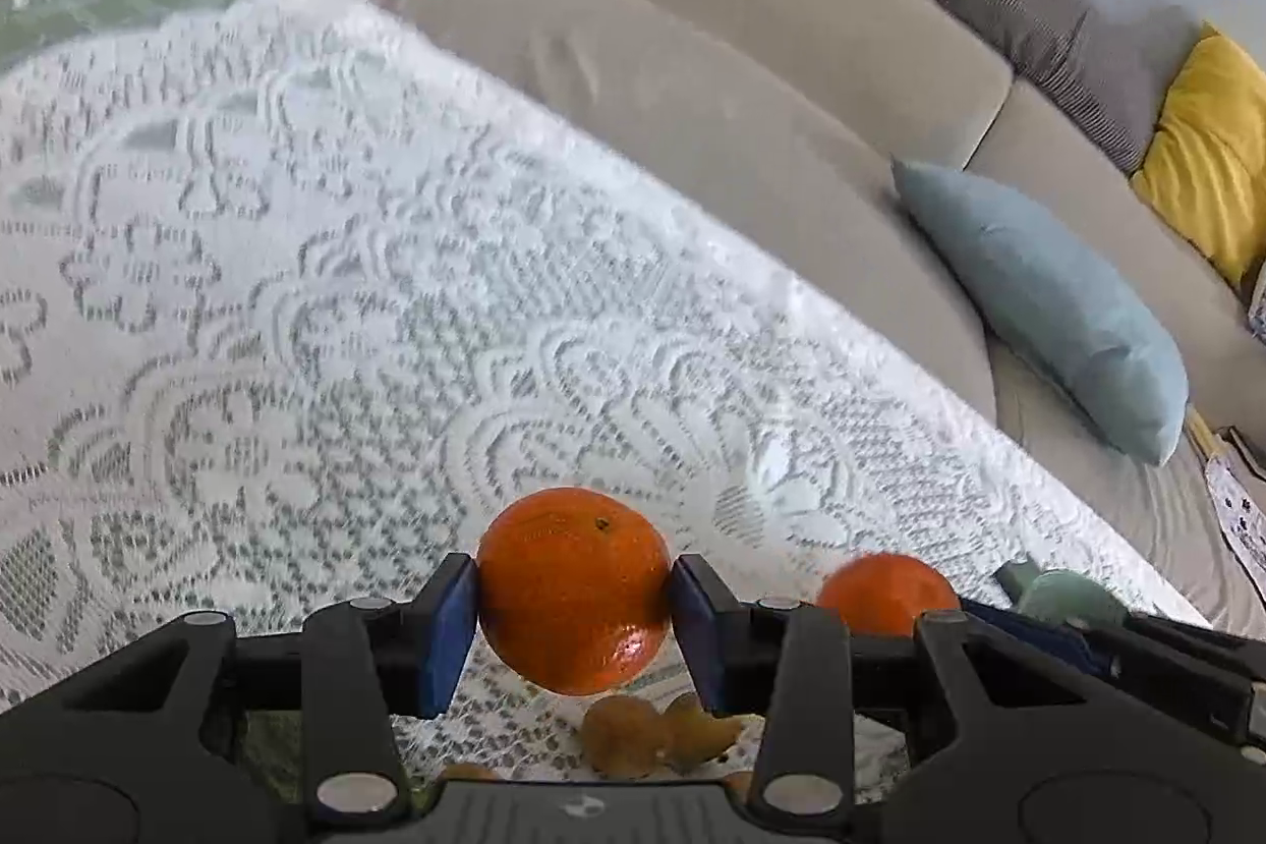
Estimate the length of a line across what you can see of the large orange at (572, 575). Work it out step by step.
Physical size ≈ 4.2 cm
Edge pixels: (571, 487), (575, 694)
Size in pixels = √((575 - 571)² + (694 - 487)²) = 207 px
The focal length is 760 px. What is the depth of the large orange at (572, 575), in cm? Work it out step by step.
Distance = focal length × physical size / size in pixels = 760 × 4.2 / 207 = 15.4 cm
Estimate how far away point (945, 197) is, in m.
0.746
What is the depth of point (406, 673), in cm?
10.1
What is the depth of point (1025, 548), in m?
0.457
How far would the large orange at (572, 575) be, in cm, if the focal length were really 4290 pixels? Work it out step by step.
Distance = focal length × physical size / size in pixels = 4290 × 4.2 / 207 = 87.0 cm
